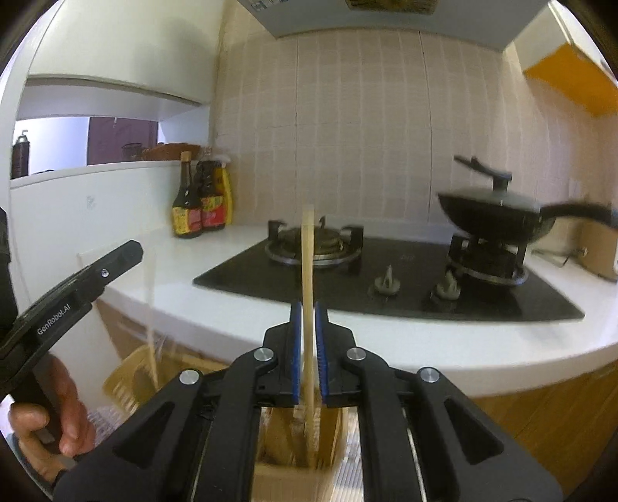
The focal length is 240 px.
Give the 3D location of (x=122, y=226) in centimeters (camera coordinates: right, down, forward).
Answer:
(-51.2, -6.7, 50.6)

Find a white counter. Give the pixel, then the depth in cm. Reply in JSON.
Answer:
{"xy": [386, 336], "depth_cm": 25.1}

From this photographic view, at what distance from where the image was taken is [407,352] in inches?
8.64

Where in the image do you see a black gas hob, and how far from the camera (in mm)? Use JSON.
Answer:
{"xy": [386, 278], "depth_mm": 333}

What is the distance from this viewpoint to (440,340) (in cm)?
23.2

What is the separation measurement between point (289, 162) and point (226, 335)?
65.6 cm

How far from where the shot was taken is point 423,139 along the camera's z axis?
0.628m

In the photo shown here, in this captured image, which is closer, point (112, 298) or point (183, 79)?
point (112, 298)

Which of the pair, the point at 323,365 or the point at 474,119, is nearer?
the point at 323,365

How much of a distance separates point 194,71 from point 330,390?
100.3 cm

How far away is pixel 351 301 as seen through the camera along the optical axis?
1.065 feet

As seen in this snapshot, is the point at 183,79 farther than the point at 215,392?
Yes

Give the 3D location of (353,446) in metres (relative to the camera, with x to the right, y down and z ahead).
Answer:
(0.052, 0.224, 0.201)

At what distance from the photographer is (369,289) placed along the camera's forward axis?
0.352 m

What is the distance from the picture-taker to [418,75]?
1.827ft

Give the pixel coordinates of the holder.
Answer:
(301, 444)

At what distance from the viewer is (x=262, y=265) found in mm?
454

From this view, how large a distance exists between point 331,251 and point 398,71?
64.9cm

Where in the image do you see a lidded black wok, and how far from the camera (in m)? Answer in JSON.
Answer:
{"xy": [494, 216], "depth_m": 0.322}

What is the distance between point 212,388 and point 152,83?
836 mm

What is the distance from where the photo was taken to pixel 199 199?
0.685m
